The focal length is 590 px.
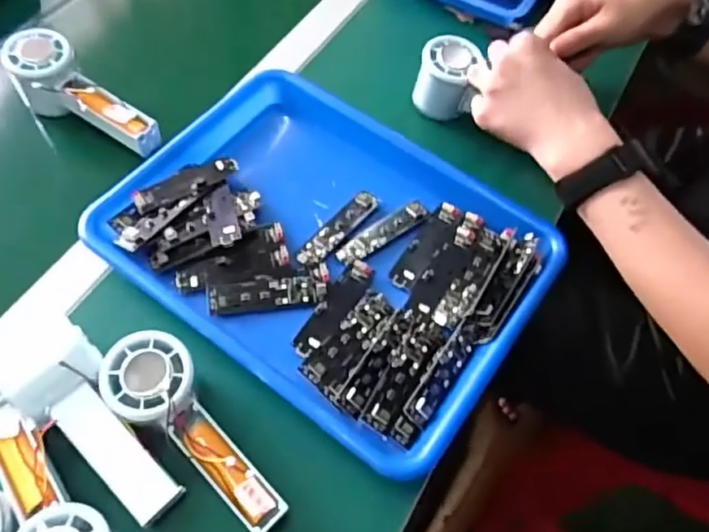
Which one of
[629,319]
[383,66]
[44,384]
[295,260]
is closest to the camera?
[44,384]

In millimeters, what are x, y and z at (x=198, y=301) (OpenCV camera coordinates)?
(-123, 28, 466)

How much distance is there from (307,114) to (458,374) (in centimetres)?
28.8

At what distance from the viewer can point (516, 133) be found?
1.574 feet

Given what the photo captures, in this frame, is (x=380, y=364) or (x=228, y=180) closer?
(x=380, y=364)

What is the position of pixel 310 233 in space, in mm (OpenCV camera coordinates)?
(-38, -28, 507)

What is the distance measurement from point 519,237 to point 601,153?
0.313 feet

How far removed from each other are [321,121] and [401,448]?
1.032ft

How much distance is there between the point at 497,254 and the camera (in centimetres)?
48.4

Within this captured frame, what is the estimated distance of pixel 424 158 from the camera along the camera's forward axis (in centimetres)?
54.5

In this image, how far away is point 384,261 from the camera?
1.621 feet

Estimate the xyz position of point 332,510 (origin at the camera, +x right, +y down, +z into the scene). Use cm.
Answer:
(-1.5, 16.6, 40.1)

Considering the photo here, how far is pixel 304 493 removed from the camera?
409 mm

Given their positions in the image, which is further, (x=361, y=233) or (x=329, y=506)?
(x=361, y=233)

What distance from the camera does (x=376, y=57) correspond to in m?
0.64

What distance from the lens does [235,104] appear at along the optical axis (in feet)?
1.82

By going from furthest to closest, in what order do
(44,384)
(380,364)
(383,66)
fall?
1. (383,66)
2. (380,364)
3. (44,384)

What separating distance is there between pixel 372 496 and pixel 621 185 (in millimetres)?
289

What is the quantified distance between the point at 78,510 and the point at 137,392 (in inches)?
2.85

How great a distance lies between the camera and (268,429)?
43.4 cm

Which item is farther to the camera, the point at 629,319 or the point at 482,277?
the point at 629,319

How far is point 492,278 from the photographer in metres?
0.48

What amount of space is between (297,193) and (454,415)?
0.24 m
